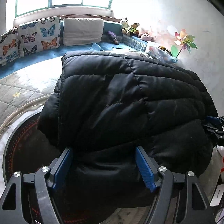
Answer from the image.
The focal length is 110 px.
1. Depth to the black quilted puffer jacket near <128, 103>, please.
130 millimetres from the camera.
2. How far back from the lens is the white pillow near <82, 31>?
Its depth is about 1183 millimetres.
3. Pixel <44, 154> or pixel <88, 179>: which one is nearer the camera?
Pixel <88, 179>, it seems.
